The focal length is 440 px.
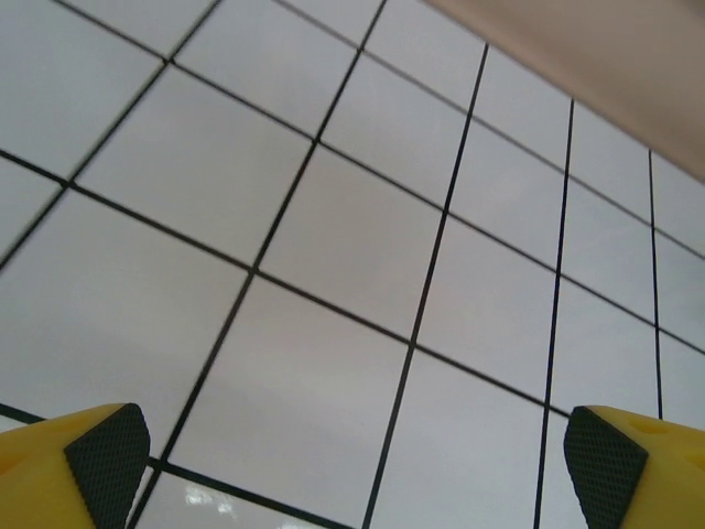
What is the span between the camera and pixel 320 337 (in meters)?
0.234

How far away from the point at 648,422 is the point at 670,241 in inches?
15.36

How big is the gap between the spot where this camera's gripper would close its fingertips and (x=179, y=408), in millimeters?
133

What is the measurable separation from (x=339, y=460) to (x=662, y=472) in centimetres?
17.0

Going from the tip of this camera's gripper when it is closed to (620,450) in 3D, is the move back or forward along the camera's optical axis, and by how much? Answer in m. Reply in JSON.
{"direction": "back", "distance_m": 0.018}

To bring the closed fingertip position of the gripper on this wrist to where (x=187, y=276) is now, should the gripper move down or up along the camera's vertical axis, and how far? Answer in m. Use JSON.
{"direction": "up", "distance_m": 0.030}

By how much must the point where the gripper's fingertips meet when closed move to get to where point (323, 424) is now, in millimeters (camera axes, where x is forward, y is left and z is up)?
(124, 15, -45)

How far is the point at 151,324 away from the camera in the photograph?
205mm

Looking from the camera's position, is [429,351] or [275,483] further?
[429,351]

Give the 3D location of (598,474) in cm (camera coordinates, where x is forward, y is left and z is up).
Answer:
(8.2, -4.7, -3.9)

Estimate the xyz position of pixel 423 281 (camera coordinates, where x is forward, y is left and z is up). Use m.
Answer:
(0.272, -0.046, -0.009)

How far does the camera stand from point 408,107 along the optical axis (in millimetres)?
325

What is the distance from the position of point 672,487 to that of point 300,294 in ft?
0.626

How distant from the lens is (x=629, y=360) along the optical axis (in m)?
0.314

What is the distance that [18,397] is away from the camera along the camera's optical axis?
176 mm

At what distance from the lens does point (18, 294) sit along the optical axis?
0.189m

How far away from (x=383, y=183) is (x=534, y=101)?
0.198m

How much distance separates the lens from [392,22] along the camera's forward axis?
355mm

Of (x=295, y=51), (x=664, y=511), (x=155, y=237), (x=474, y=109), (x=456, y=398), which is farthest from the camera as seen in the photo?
(x=474, y=109)

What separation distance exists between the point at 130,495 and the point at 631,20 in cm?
48.5

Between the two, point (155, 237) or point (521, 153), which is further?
point (521, 153)

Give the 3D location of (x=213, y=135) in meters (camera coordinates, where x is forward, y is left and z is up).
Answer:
(0.255, 0.081, 0.078)

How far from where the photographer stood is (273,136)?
0.270 meters

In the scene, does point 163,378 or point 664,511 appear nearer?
point 664,511

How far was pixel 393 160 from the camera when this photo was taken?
0.300 m

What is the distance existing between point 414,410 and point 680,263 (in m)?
0.305

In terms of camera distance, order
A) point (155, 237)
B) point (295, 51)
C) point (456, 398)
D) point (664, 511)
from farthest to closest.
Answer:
point (295, 51), point (456, 398), point (155, 237), point (664, 511)
